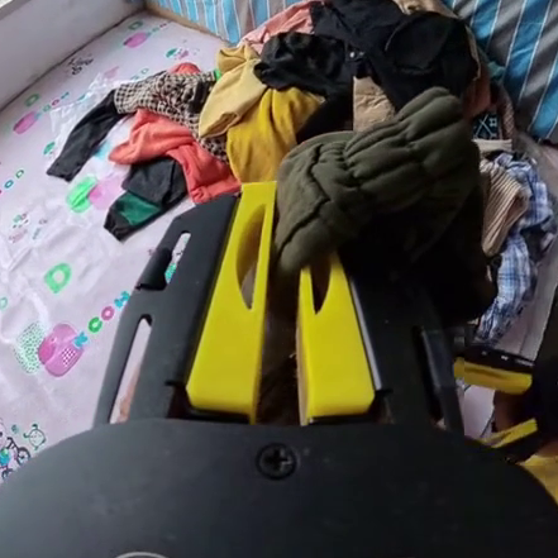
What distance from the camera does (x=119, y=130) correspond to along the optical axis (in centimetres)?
115.4

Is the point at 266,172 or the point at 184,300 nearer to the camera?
the point at 184,300

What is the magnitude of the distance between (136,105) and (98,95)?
303 millimetres

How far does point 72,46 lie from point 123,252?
1.437m

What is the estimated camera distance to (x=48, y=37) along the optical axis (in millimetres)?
1313

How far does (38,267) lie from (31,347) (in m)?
0.259

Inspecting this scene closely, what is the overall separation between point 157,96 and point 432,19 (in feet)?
2.923

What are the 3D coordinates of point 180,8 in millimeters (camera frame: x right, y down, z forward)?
(-479, -1263, 1310)

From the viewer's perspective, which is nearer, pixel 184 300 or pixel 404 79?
pixel 184 300

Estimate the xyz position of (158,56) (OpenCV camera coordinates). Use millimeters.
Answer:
(-570, -1012, 1365)

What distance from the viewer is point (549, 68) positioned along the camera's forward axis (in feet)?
2.382

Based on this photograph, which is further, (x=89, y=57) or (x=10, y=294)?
(x=89, y=57)

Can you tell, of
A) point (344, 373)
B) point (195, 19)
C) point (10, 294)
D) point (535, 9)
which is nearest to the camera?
point (344, 373)

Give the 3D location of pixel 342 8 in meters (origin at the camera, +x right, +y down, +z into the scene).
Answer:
(0.198, -0.785, 0.831)

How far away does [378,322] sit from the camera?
82 mm

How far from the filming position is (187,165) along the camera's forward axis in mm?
993

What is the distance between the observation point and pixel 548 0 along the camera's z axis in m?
0.566

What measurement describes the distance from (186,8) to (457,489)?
5.973ft

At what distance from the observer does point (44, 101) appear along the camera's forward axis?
132.6 centimetres

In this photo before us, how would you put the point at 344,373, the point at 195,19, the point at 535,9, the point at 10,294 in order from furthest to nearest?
the point at 195,19
the point at 10,294
the point at 535,9
the point at 344,373

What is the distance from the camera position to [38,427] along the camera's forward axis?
78.0 centimetres

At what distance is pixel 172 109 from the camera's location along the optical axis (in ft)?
3.408
